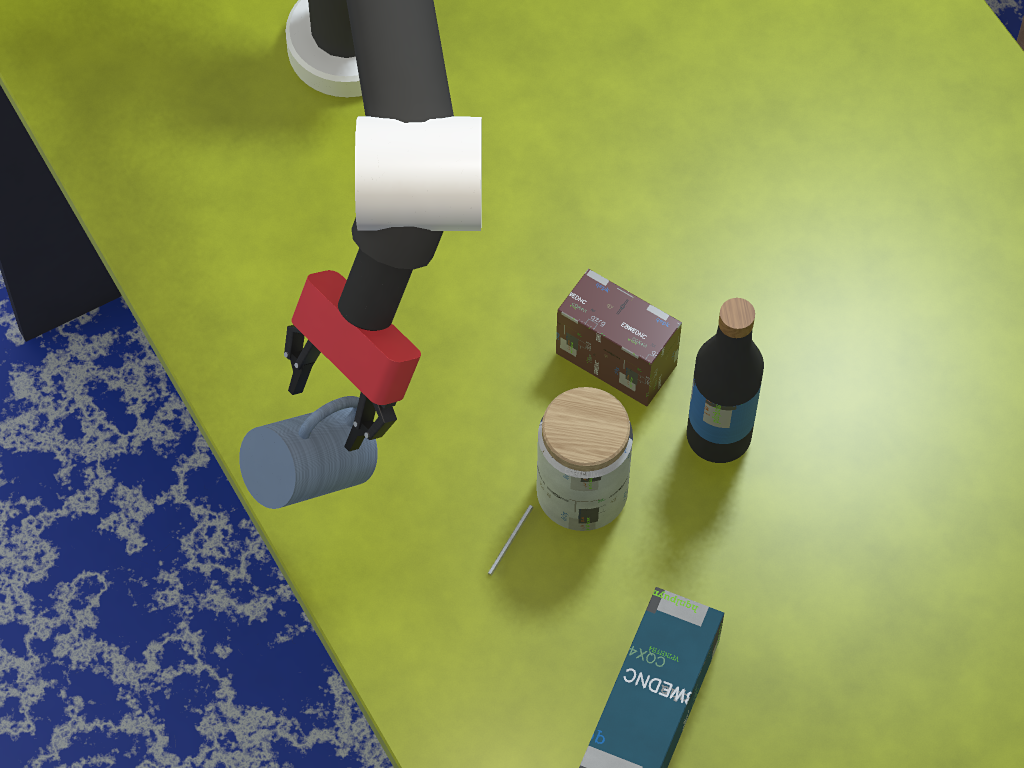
- estimated depth of the bottle near (726, 387): 2.51 metres.
- the box near (617, 337) depth value: 2.60 metres.
- depth offset the surface at (345, 246) relative to the surface at (373, 221): 0.44 metres.
